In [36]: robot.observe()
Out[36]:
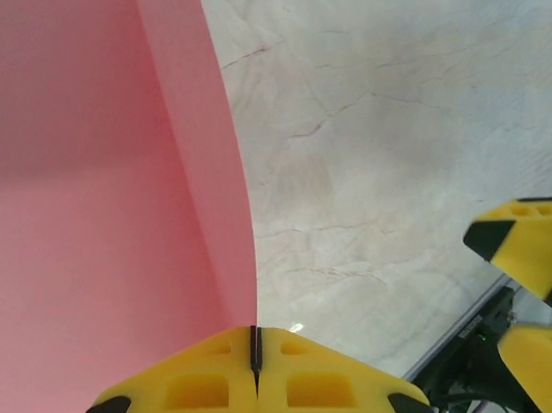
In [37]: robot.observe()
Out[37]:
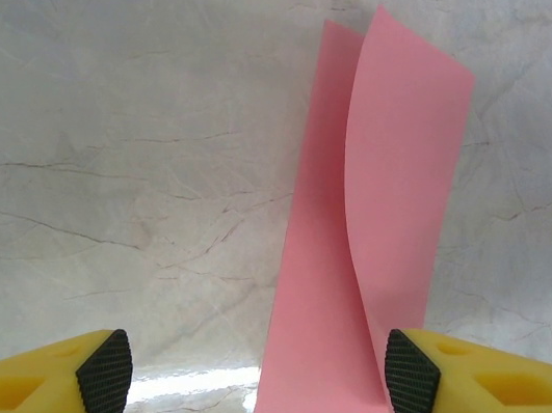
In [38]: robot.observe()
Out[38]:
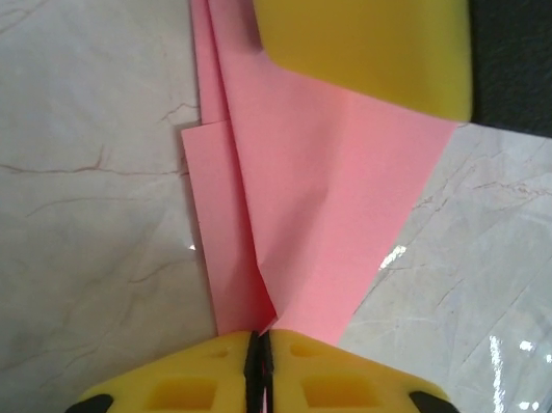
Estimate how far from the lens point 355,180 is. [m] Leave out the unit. 0.11
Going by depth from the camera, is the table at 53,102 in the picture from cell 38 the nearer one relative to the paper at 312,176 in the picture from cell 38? Yes
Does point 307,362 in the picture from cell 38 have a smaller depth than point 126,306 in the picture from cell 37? Yes
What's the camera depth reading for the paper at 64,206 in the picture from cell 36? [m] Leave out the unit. 0.14
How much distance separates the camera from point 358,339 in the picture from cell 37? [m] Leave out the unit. 0.21
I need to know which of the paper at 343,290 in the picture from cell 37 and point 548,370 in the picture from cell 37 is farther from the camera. paper at 343,290 in the picture from cell 37
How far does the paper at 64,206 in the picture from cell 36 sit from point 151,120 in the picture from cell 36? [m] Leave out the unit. 0.05
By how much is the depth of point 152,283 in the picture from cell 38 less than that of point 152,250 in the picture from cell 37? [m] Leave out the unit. 0.08
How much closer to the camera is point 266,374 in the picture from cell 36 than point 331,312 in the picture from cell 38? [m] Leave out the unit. 0.04
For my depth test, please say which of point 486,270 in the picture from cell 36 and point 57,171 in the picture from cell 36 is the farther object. point 486,270 in the picture from cell 36
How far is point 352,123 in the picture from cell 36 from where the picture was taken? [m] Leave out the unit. 0.24
